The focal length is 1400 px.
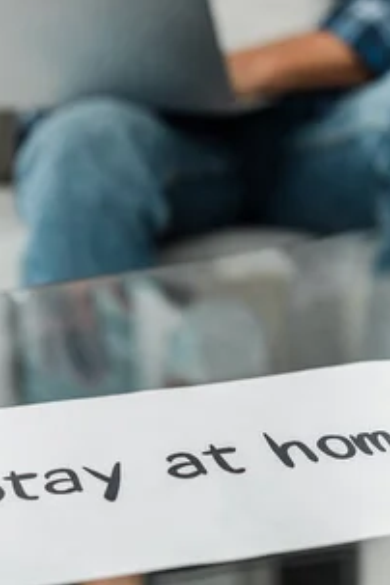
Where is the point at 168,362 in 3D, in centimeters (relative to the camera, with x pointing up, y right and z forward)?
(-4, -1, 80)

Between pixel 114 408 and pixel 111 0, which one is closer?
pixel 114 408

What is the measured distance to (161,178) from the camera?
1.34 m

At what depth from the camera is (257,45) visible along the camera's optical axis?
148 centimetres

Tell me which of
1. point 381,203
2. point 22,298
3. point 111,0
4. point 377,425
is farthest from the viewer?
point 381,203

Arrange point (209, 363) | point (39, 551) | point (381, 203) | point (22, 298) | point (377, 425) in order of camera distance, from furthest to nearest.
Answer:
point (381, 203) → point (22, 298) → point (209, 363) → point (377, 425) → point (39, 551)

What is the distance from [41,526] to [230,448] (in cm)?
11

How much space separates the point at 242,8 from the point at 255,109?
13cm

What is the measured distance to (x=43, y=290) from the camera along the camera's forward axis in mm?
952

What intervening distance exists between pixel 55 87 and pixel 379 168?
0.33m

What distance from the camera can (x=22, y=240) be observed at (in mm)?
1338

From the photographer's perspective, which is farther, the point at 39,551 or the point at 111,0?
the point at 111,0

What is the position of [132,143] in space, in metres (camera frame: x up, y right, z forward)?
(0.13, -0.06, 1.27)

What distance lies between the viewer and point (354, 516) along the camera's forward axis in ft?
1.92

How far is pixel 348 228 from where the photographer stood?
4.76 feet

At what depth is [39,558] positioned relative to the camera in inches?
21.5

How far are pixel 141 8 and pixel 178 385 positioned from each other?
0.51 m

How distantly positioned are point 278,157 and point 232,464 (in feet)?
2.84

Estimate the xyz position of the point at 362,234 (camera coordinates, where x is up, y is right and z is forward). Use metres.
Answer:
(0.04, 0.13, 1.07)

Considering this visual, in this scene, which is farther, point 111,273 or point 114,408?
point 111,273

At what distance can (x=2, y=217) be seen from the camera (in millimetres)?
1433

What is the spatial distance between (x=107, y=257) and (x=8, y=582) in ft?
2.19

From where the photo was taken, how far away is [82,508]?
58 centimetres
